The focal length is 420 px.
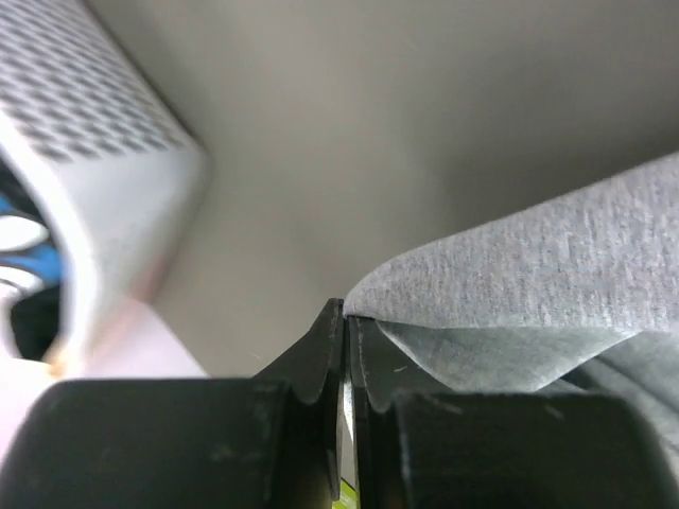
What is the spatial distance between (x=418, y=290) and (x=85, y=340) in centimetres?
23.4

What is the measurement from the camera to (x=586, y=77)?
130 millimetres

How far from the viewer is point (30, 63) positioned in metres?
0.193

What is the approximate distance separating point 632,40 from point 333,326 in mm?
120

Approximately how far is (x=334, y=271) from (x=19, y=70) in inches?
7.00

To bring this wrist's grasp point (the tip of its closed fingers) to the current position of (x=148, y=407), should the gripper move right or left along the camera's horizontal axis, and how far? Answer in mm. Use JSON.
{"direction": "left", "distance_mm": 17}

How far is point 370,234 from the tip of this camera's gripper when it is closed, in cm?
7.1

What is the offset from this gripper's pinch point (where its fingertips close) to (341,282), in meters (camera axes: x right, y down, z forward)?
(-0.003, -0.003, 0.094)

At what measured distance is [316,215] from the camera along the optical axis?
0.753 feet

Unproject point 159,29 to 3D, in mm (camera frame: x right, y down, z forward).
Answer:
(-106, -129, 234)

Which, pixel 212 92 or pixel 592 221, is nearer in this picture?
pixel 592 221

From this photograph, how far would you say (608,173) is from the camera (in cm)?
13.9

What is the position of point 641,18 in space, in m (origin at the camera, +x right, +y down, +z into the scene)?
(0.084, -0.067, 0.117)

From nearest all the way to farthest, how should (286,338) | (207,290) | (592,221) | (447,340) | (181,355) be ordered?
1. (592,221)
2. (447,340)
3. (286,338)
4. (207,290)
5. (181,355)

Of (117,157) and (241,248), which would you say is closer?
(117,157)

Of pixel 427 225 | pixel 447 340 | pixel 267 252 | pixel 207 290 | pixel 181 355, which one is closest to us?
pixel 447 340

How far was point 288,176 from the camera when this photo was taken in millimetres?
228

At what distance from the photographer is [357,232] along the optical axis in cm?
21.8

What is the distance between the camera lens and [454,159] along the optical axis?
168 millimetres

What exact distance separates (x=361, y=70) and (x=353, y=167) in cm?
4.4

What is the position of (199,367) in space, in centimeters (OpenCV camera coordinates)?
(-15.2, 11.8, 43.2)

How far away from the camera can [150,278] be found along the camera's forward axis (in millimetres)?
346

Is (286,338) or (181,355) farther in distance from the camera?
(181,355)

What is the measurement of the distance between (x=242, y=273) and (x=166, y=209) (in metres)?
0.074

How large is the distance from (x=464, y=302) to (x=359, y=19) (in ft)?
0.392

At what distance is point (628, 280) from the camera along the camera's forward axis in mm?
118

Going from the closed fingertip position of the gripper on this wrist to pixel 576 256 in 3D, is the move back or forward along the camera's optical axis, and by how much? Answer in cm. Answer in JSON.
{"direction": "back", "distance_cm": 2.8}
